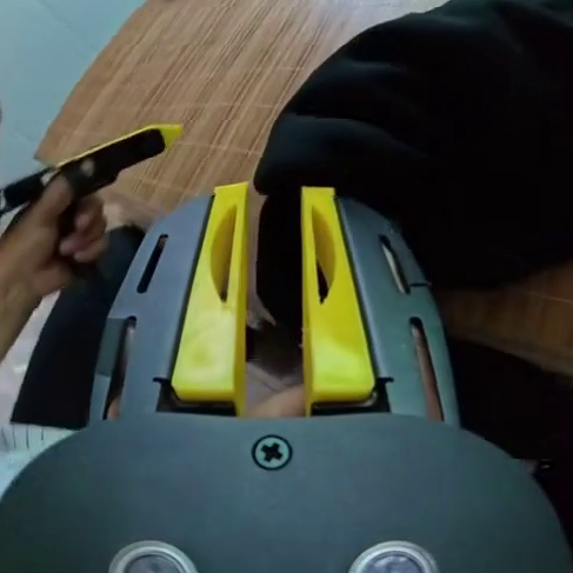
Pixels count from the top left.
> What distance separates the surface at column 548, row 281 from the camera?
roughly 187 mm
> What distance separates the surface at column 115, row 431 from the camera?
roughly 54 mm
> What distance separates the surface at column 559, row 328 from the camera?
roughly 178 mm
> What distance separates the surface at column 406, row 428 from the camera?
roughly 54 mm
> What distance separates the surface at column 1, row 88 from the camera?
roughly 959 mm
